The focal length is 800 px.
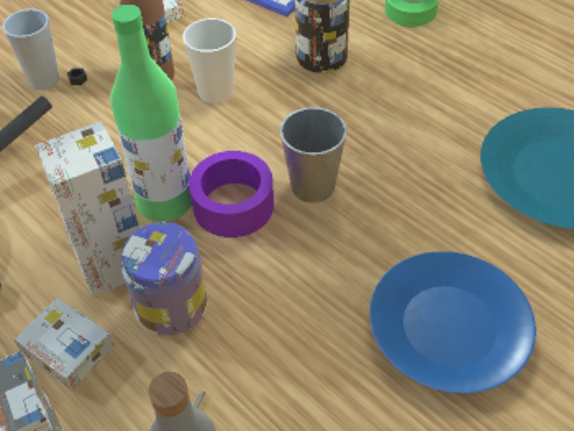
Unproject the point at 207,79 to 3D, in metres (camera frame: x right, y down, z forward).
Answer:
(-0.113, -0.193, 1.121)

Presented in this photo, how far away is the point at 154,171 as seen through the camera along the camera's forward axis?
3.125ft

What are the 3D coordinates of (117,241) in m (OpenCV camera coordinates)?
(-0.193, 0.030, 0.906)

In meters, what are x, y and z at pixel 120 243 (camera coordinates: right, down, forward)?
(-0.190, 0.032, 0.911)

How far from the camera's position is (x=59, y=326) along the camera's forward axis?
89.9cm

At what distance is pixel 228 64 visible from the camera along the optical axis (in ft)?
3.65

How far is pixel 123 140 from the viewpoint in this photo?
0.93m

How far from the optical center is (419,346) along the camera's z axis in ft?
2.96

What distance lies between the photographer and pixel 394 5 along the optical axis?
4.098ft

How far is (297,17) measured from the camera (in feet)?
3.74

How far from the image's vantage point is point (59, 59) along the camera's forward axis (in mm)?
1236

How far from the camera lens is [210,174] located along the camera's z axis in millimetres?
1032
